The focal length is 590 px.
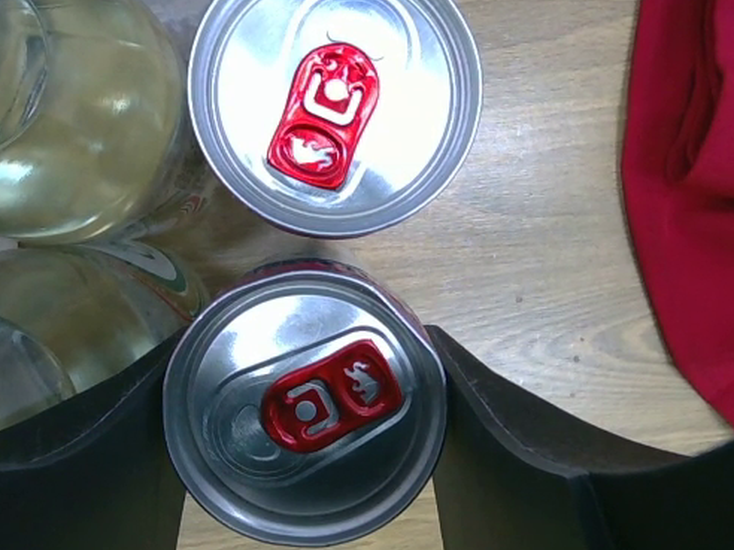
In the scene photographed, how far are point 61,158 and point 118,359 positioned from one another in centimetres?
4.6

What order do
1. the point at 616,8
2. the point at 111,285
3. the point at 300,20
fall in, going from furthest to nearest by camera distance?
the point at 616,8
the point at 111,285
the point at 300,20

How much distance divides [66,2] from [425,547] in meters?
0.238

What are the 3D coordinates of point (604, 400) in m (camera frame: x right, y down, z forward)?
(0.101, 0.053, 0.255)

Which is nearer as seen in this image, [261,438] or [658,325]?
[261,438]

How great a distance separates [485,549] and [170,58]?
0.114 m

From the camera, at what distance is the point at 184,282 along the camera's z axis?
0.624ft

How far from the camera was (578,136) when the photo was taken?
0.243m

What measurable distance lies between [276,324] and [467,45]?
6.0cm

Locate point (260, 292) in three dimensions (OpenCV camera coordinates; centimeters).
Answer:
(-1.9, 0.3, 10.4)

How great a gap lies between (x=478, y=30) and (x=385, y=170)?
15.7 centimetres

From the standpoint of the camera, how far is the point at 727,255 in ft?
0.799

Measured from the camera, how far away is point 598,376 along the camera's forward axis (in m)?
0.254

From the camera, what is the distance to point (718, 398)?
0.256 m

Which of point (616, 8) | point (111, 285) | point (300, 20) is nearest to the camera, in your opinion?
point (300, 20)

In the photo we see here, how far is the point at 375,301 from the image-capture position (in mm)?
106

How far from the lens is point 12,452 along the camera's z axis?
73 mm

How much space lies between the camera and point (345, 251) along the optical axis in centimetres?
23.7

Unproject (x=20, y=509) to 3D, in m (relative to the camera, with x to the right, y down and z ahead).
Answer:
(-0.037, 0.025, 0.060)

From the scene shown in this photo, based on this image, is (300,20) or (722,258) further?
(722,258)

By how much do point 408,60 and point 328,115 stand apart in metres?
0.017

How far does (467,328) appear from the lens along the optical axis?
0.806 ft

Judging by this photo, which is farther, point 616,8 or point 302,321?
point 616,8
